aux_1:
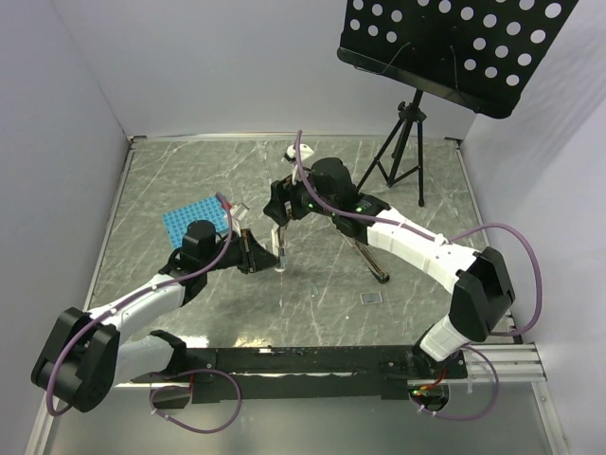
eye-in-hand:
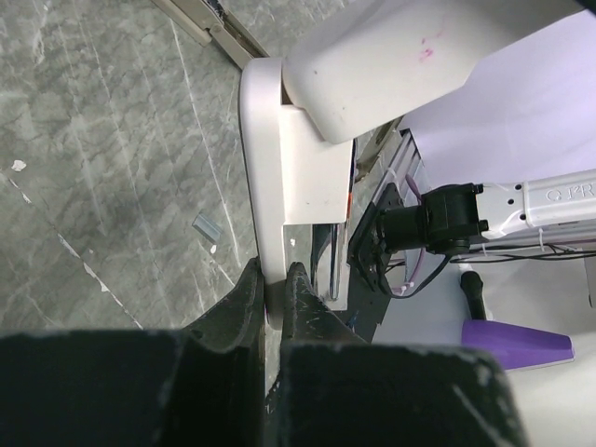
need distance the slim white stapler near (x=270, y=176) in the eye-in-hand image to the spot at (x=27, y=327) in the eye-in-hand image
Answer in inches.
7.2 inches
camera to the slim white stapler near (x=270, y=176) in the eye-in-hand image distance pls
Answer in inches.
3.7 inches
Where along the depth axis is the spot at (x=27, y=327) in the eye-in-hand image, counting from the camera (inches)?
7.6 inches
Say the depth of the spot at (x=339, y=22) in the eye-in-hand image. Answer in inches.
3.3 inches
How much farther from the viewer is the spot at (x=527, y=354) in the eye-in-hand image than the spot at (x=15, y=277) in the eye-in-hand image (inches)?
22.0 inches
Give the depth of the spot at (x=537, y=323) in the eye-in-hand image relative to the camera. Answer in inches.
38.4 inches
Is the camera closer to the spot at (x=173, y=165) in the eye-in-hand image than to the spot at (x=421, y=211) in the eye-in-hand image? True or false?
True
